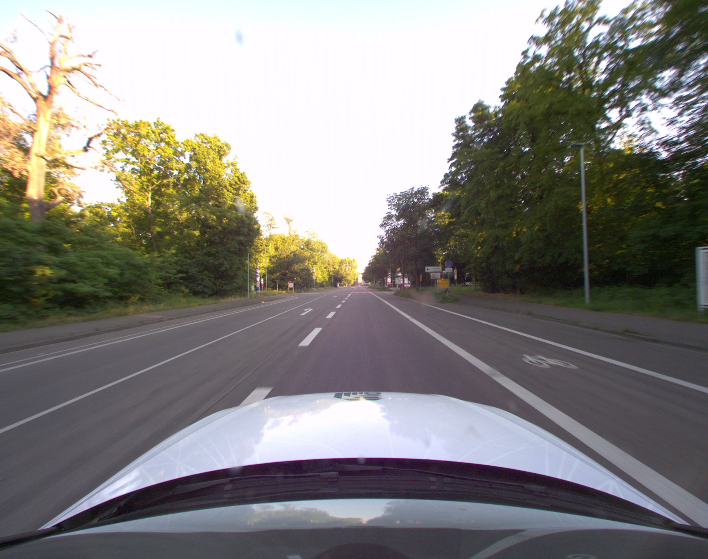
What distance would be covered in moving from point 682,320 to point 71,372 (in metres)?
17.7

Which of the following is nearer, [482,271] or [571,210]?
[571,210]

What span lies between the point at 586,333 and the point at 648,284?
498 inches

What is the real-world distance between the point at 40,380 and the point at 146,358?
1.73m

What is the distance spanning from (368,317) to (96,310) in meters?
16.1

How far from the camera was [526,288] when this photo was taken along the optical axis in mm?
26404

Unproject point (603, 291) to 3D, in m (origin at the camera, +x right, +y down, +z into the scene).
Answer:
(14.36, 0.71, 16.62)

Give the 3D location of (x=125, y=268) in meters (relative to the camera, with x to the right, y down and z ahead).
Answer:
(-15.82, -0.71, 19.95)

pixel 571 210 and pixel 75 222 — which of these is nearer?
pixel 571 210

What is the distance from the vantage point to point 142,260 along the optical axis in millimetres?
21933

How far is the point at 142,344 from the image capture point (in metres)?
8.89

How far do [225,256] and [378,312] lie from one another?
2265 cm

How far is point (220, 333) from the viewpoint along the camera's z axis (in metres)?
10.1

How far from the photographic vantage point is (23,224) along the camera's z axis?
14868 millimetres

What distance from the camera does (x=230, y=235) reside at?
1306 inches

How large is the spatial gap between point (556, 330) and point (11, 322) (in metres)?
22.1

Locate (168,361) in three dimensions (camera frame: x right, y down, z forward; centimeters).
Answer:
(-414, 181, 640)

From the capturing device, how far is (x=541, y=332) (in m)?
9.40

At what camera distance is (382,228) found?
32.5 m

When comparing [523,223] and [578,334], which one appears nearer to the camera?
[578,334]

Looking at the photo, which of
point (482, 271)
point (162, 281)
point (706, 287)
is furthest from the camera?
point (482, 271)

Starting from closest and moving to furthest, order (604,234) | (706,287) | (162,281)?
1. (706,287)
2. (604,234)
3. (162,281)

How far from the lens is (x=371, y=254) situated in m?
74.1
